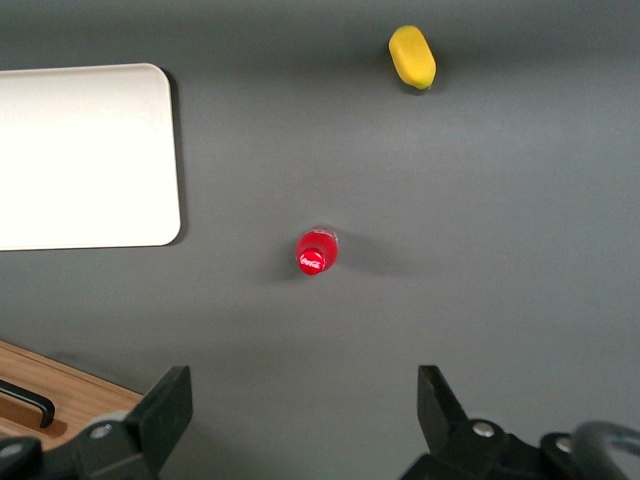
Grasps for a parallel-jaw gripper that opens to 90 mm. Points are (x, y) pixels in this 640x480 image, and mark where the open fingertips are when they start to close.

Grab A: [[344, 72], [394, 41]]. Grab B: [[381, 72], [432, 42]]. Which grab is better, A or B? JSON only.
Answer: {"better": "B", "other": "finger_hits_object"}

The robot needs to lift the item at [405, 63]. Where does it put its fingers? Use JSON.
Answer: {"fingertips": [[383, 76], [434, 47]]}

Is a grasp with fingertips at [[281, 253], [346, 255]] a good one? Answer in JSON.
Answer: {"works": true}

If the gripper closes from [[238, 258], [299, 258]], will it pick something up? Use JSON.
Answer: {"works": false, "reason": "finger_hits_object"}

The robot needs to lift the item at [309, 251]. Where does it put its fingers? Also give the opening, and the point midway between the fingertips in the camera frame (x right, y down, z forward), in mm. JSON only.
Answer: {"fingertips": [[293, 243], [337, 259]], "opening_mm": 53, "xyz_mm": [-10, 13, 438]}

